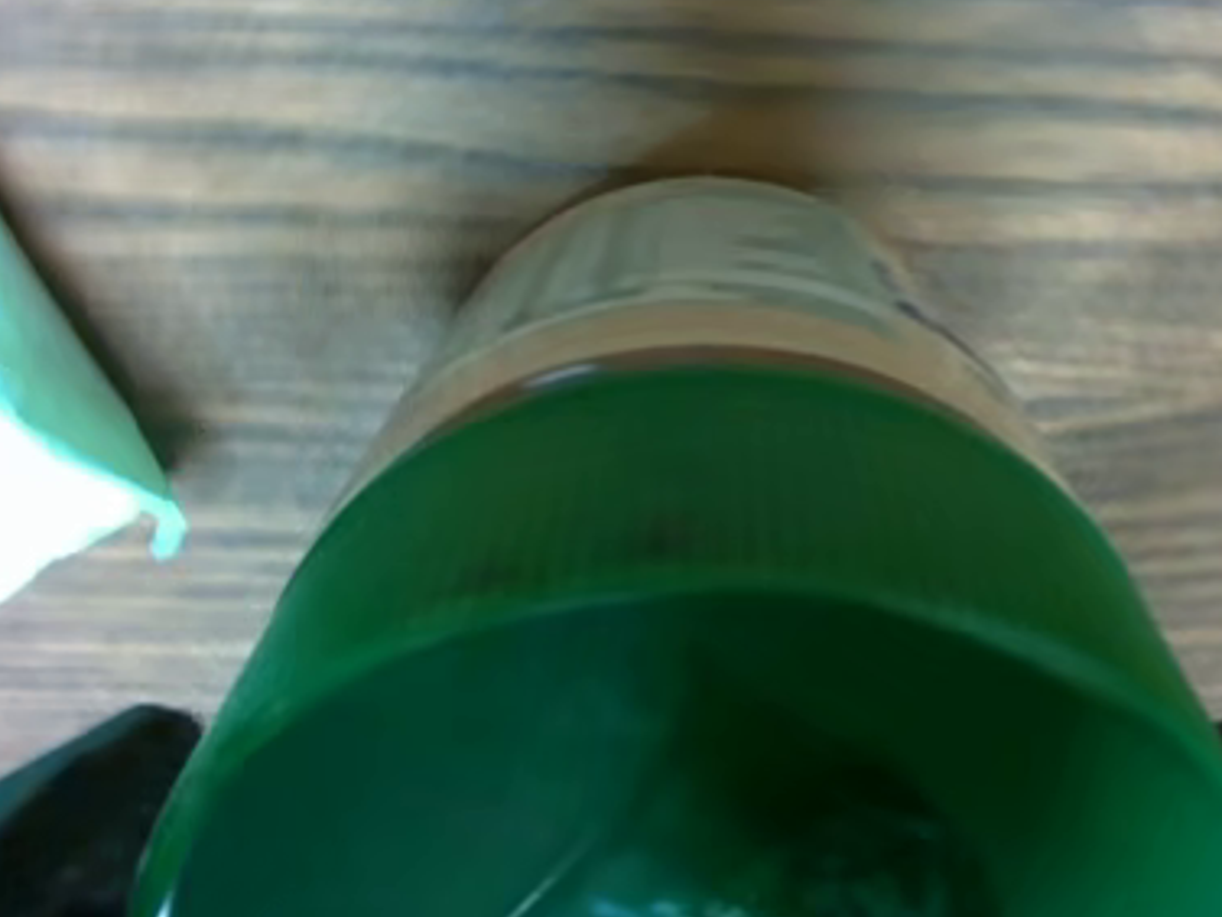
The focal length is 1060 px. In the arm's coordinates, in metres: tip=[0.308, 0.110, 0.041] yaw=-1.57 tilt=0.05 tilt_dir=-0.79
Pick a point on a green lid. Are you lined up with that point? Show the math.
Green lid: at (716, 577)
Spot straight below the gripper: (691, 502)
Error right in the picture ≈ 0.000 m
Error up in the picture ≈ 0.038 m, after correcting for the viewing angle (in raw pixels, the point is below the landing spot)
Picture right, in the arm's axes = (cos(yaw), sin(yaw)) = (cos(-1.57), sin(-1.57)) = (0.001, -1.000)
Picture up, in the arm's axes = (-sin(yaw), cos(yaw)) = (1.000, 0.001)
Move = error right × picture right + error up × picture up = 0.000 × (0.001, -1.000) + 0.038 × (1.000, 0.001) = (0.038, 0.000) m
Goal = tip + move = (0.308, 0.110) + (0.038, 0.000) = (0.346, 0.110) m
Length of the move = √(0.038² + 0.000²) = 0.038 m
Lined up (within 0.02 m)? 0.038 ≥ 0.02, so no
